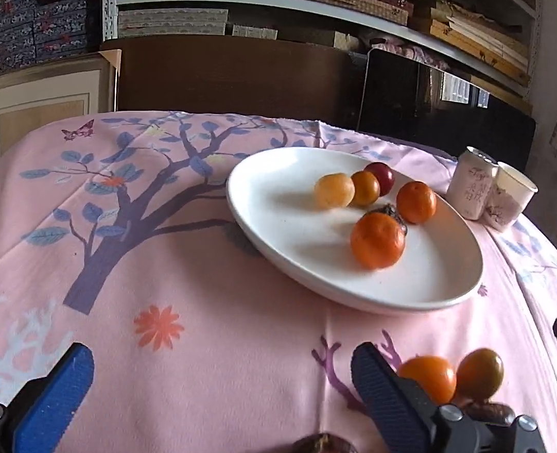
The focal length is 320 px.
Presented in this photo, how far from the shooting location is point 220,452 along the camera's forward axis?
0.126 meters

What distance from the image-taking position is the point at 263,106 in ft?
3.547

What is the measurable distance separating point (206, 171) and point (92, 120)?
276mm

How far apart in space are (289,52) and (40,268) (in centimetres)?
106.3

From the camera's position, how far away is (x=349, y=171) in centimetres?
38.9

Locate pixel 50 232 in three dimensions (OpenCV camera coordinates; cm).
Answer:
(-19.7, 0.1, 22.5)

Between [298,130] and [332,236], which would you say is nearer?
[332,236]

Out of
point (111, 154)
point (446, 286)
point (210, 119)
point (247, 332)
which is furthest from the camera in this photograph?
point (210, 119)

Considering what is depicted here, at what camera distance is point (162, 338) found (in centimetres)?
17.3

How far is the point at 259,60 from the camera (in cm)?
100.3

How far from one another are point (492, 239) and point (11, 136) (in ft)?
4.689

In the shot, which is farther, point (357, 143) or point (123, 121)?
point (357, 143)

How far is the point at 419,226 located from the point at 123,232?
0.304 m

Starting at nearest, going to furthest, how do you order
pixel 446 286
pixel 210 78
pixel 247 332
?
pixel 247 332 < pixel 446 286 < pixel 210 78

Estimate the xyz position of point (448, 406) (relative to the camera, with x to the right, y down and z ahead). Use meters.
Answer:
(0.051, 0.048, 0.070)

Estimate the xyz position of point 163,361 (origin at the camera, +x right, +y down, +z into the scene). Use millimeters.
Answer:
(-64, 77, 160)

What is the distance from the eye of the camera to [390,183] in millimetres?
352

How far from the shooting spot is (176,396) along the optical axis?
0.146 m

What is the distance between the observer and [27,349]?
13.8 centimetres

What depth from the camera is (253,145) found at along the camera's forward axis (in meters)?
0.440

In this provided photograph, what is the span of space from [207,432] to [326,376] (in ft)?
0.255

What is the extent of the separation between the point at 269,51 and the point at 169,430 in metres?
1.124

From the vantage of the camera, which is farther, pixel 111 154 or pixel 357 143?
pixel 357 143
